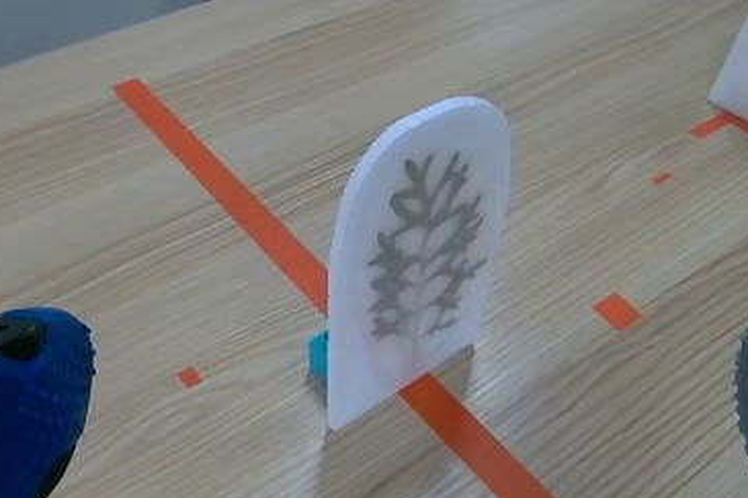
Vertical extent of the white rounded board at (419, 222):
5.7 inches
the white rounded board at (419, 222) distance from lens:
12.0 inches
